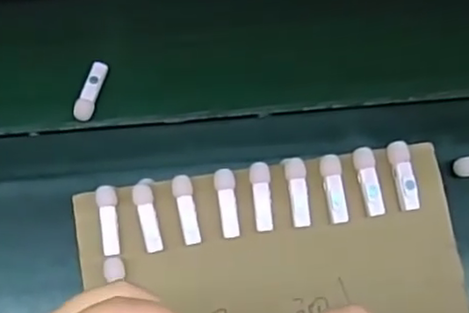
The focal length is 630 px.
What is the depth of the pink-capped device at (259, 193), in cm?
59.1
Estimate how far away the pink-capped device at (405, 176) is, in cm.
59.3
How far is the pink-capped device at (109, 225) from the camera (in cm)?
59.2
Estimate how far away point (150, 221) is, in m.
0.586
